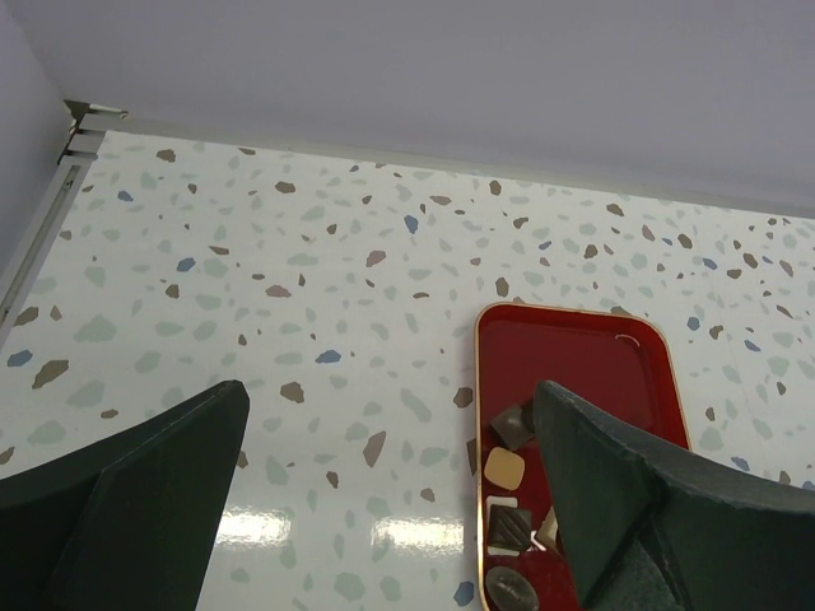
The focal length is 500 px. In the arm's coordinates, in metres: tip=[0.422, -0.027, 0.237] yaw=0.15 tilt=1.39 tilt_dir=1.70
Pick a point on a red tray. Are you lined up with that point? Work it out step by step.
Red tray: at (609, 359)
Spot straight below the gripper: (359, 514)
Offset right in the image: about 0.207 m
Offset up in the image: about 0.129 m
Image right, in the arm's axes = (cos(yaw), sin(yaw)) = (cos(0.15), sin(0.15)) = (0.989, 0.149)
Image up, in the arm's axes = (-sin(yaw), cos(yaw)) = (-0.149, 0.989)
Move = offset right * image right + offset up * image up = 0.207 * (0.989, 0.149) + 0.129 * (-0.149, 0.989) = (0.186, 0.158) m
Goal = tip + move = (0.422, -0.027) + (0.186, 0.158) = (0.608, 0.131) m
Distance to move = sqrt(0.186^2 + 0.158^2) = 0.244 m
Lined up (within 0.02 m)? 0.244 >= 0.02, so no
